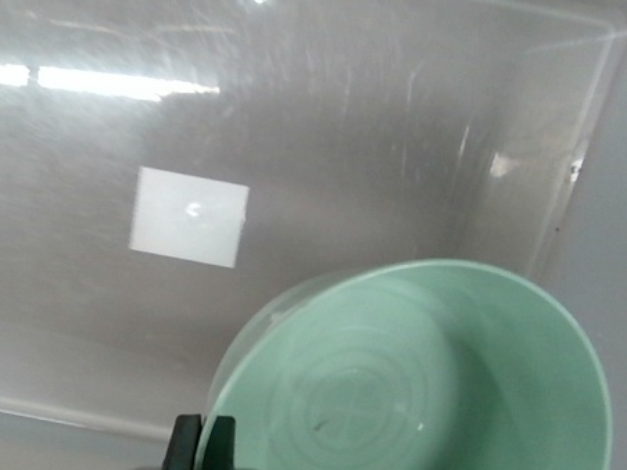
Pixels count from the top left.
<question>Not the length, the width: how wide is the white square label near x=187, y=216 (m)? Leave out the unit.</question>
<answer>0.05</answer>
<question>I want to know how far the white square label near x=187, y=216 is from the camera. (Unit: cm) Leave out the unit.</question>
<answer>23</answer>
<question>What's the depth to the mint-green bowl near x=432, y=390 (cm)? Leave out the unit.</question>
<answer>18</answer>
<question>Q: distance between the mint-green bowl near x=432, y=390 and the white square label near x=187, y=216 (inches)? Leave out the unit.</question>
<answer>5</answer>
